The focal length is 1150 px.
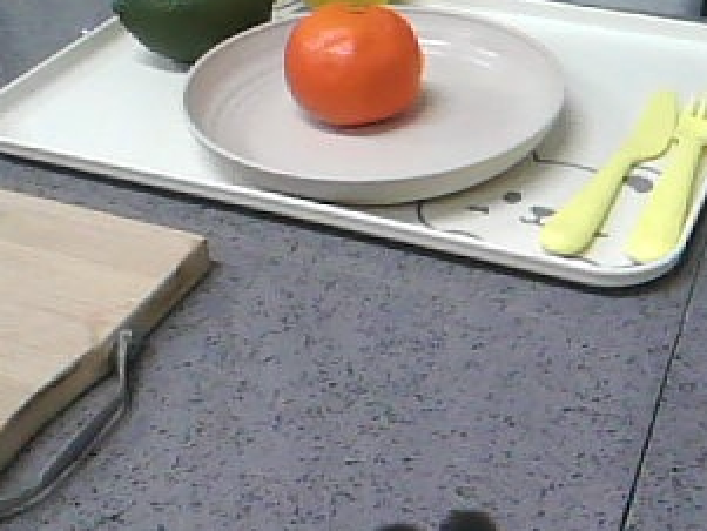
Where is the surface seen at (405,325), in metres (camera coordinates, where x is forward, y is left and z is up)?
(0.481, -0.022, -0.025)

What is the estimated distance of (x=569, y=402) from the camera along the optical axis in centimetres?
43.6

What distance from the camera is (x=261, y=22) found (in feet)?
2.226

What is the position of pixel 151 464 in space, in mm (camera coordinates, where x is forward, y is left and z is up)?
(424, 73, -72)

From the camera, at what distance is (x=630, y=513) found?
38.9 cm

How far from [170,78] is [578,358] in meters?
0.325

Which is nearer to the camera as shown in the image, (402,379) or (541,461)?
(541,461)

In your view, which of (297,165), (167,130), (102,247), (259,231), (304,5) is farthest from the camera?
(304,5)

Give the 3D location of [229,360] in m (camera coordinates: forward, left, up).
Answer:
(0.469, 0.050, -0.038)

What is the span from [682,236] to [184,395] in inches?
8.75

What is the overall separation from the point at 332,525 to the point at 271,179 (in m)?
0.194

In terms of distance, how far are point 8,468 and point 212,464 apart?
72 millimetres

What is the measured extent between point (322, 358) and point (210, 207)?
0.131 m

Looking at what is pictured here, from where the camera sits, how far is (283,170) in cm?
52.8

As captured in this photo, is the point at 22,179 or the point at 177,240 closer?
the point at 177,240

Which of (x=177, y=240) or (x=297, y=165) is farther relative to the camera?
(x=297, y=165)

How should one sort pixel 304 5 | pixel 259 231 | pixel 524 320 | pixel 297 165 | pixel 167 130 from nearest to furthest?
pixel 524 320, pixel 259 231, pixel 297 165, pixel 167 130, pixel 304 5

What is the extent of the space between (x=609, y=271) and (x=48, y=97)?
34.4 cm

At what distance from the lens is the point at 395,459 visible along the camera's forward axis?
1.367 ft

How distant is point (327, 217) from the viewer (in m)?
0.532

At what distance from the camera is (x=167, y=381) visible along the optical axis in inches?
18.11

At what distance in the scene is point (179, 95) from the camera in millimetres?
657

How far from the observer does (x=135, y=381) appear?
461 millimetres
